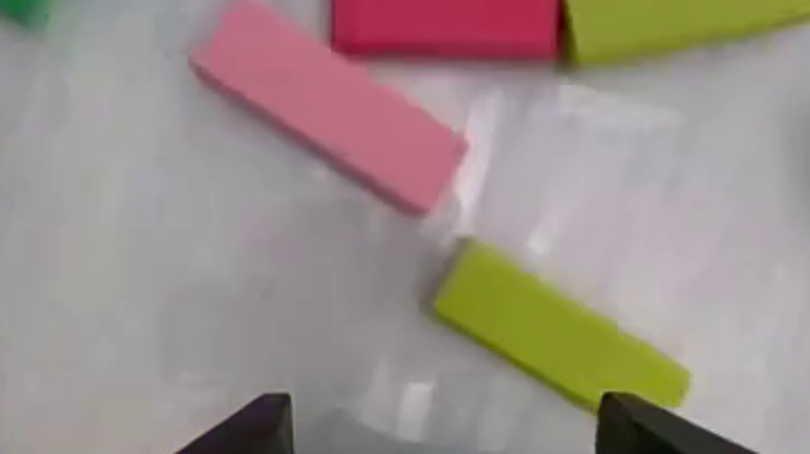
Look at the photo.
Quick one: tapping the lime block @ (x=558, y=325) to move it farther from the pink block @ (x=332, y=103). left or right side, as seen in the image? left
Which of the lime block @ (x=558, y=325) or the pink block @ (x=332, y=103) could be slid left, as the camera sees it, without getting any closer to the other? the pink block
